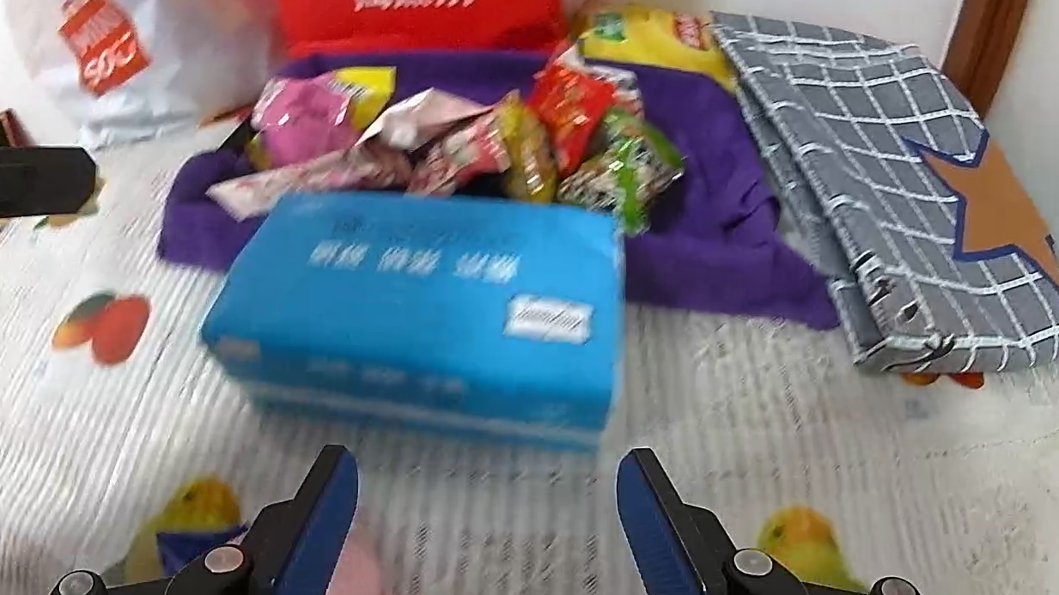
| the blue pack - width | 0.093 meters |
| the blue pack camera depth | 0.180 meters |
